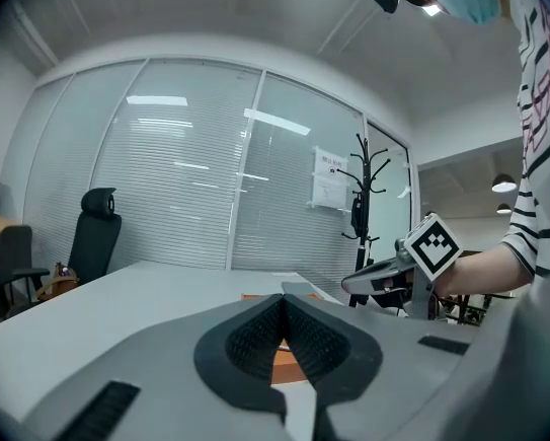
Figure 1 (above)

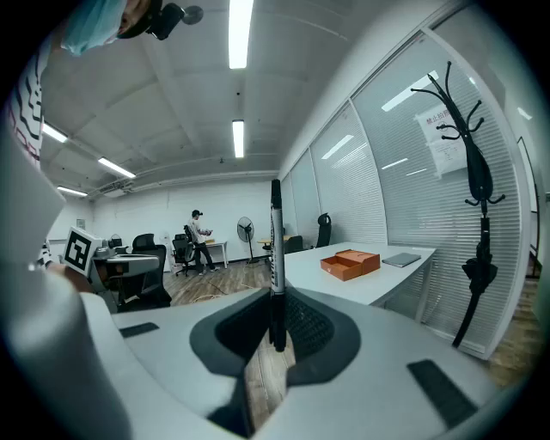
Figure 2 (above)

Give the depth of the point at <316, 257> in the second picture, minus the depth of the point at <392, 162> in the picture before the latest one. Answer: -448 millimeters
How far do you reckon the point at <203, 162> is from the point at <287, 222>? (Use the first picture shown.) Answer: 691 millimeters
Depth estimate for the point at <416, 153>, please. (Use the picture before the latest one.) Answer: 1563 millimeters
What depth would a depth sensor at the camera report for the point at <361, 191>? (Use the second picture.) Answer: 1249 millimeters
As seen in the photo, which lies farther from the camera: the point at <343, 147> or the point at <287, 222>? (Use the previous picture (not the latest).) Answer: the point at <343, 147>
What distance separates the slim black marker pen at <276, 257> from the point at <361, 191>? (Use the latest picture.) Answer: 1508 millimeters
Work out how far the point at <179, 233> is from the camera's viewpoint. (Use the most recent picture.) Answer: 3371 millimeters
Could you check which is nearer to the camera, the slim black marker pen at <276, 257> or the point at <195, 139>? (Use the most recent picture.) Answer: the slim black marker pen at <276, 257>
